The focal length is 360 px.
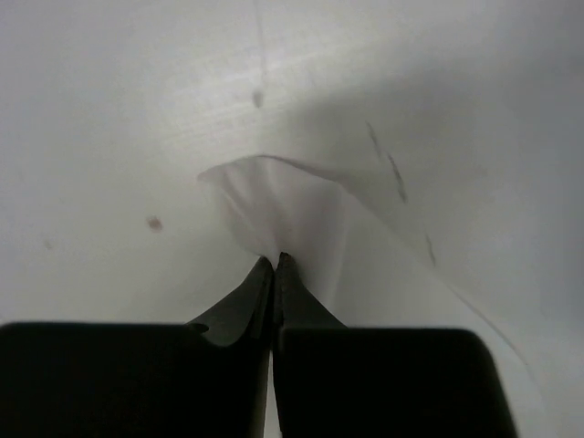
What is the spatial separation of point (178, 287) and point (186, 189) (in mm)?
48

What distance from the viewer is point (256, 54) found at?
5.44 inches

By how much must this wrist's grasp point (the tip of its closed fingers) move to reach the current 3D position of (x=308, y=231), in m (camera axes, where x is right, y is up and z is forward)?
(0.014, 0.014, 0.008)

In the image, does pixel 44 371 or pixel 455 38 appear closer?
pixel 44 371

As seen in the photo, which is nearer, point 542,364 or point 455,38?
point 455,38

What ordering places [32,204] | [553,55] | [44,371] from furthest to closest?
1. [32,204]
2. [553,55]
3. [44,371]

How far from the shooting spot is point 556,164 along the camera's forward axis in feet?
0.474

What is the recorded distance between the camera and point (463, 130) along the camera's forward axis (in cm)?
14.3

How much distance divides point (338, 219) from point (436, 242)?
4.4 centimetres

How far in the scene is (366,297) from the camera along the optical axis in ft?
0.545

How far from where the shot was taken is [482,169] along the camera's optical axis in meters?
0.147

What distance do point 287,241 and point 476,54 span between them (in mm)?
105

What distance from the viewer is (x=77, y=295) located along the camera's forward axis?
0.174 metres

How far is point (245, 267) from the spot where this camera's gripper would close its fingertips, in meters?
0.022

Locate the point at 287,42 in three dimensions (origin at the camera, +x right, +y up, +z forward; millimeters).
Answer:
(-2, 70, 137)

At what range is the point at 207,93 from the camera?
143mm

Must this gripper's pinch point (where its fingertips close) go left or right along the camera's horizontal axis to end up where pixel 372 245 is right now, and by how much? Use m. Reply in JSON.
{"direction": "right", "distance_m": 0.042}

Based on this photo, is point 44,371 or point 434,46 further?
point 434,46

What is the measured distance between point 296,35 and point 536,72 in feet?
0.305

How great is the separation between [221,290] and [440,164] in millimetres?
112

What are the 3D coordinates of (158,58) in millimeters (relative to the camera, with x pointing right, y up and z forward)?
(-53, 66, 141)

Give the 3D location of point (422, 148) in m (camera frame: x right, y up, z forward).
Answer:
(0.053, 0.031, 0.145)

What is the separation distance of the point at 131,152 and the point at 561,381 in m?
0.230

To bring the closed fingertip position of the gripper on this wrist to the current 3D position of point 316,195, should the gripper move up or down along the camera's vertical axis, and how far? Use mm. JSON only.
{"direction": "up", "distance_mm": 29}

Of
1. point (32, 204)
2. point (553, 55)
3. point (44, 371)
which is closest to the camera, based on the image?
point (44, 371)

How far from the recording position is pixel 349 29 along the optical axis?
13.4cm

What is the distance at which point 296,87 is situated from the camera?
14.1 centimetres
